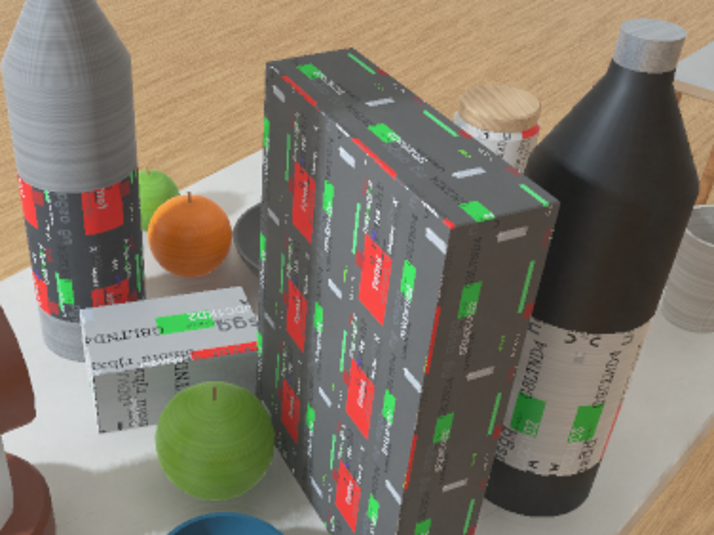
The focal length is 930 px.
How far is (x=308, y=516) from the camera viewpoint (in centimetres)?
60.8

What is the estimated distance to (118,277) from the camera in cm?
68.0

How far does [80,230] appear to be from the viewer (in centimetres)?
64.2

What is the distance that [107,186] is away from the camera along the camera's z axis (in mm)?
634

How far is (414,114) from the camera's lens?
18.98 inches

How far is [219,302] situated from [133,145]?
0.134 m

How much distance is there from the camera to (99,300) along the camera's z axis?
26.78 inches

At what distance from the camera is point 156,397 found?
0.647m

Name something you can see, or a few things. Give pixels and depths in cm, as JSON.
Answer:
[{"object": "cup", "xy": [711, 268], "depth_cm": 77.1}, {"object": "bottle", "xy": [597, 270], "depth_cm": 51.9}]

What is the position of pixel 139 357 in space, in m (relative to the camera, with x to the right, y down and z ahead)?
(-0.152, 0.063, 0.635)

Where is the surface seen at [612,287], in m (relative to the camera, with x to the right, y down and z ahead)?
(0.133, 0.011, 0.524)

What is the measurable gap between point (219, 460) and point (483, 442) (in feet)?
0.550

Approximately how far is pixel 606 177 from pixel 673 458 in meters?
0.279

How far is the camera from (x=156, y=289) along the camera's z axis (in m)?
0.798
